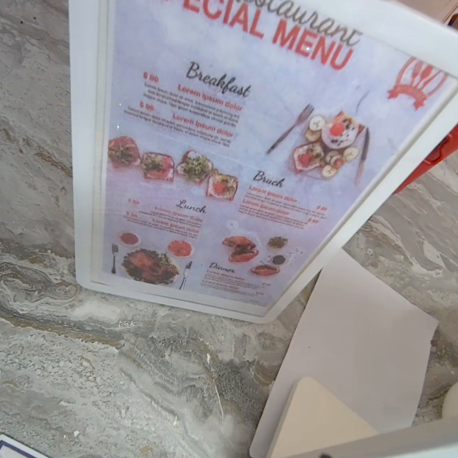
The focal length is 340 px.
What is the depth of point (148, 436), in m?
0.253
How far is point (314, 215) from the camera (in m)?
0.198
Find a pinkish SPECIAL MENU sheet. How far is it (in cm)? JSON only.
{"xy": [266, 110], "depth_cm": 15.0}
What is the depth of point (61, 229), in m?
0.276
